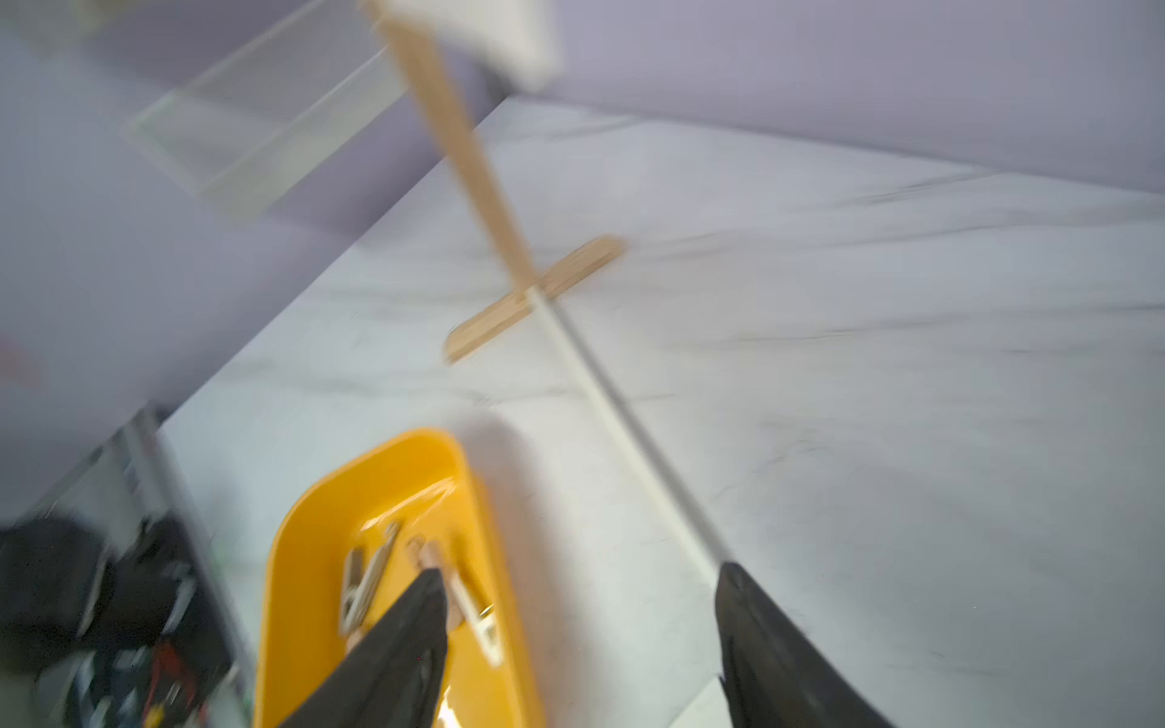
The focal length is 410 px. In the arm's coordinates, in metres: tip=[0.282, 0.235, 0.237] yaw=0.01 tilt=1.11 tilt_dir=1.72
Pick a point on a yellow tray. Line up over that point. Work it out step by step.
Yellow tray: at (410, 481)
Where the gripper would land: (664, 646)
Error right in the picture: about -0.207 m
Error up in the picture: about 0.112 m
Picture right, in the arm's axes = (cos(yaw), sin(yaw)) = (cos(0.01), sin(0.01)) = (1.000, 0.010)
Picture up, in the arm's axes = (-sin(yaw), cos(yaw)) = (-0.010, 1.000)
Move = error right * picture right + error up * picture up = -0.207 * (1.000, 0.010) + 0.112 * (-0.010, 1.000) = (-0.208, 0.110) m
New position = tip + move = (0.282, 0.235) + (-0.208, 0.110) = (0.074, 0.345) m
Distance to move = sqrt((-0.208)^2 + 0.110^2) = 0.235 m
Lined up before moving (within 0.02 m)? 0.235 >= 0.02, so no
